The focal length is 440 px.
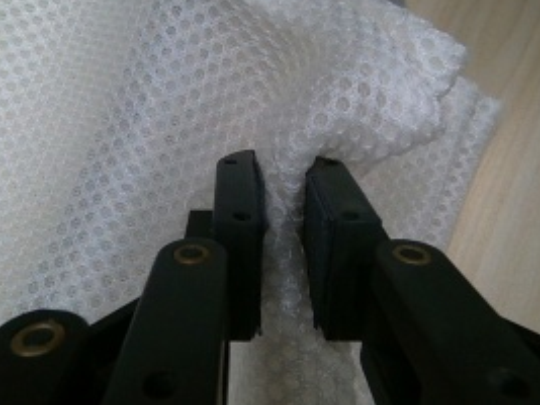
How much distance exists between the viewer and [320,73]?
8.9 cm

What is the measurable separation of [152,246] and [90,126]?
0.132ft

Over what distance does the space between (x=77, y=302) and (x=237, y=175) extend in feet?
0.185

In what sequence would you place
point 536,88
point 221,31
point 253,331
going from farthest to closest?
point 536,88 > point 221,31 > point 253,331

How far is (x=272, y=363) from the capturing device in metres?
0.092

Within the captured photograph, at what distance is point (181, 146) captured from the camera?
0.384ft

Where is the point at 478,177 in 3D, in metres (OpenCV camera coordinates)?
(0.066, -0.008, 0.142)

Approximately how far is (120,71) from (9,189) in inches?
1.89

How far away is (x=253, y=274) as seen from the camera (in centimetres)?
7.9

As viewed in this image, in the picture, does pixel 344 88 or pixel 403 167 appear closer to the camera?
pixel 344 88

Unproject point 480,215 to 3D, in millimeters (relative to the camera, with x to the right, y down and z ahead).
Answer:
(65, 4, 140)

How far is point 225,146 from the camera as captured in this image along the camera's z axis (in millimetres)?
115

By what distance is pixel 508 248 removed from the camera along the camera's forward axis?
138 millimetres

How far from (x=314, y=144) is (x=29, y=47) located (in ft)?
0.320

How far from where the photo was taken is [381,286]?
71 millimetres

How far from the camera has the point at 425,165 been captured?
0.411 feet

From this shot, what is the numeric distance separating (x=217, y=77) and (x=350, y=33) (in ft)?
0.124

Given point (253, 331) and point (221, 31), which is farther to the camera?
point (221, 31)

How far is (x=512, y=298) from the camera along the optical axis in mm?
135

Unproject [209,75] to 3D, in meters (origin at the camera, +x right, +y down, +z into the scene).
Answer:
(-0.016, -0.033, 0.112)

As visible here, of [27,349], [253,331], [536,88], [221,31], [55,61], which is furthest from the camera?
[536,88]

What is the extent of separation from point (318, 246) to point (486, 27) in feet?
0.397

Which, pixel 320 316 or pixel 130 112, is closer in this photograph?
pixel 320 316
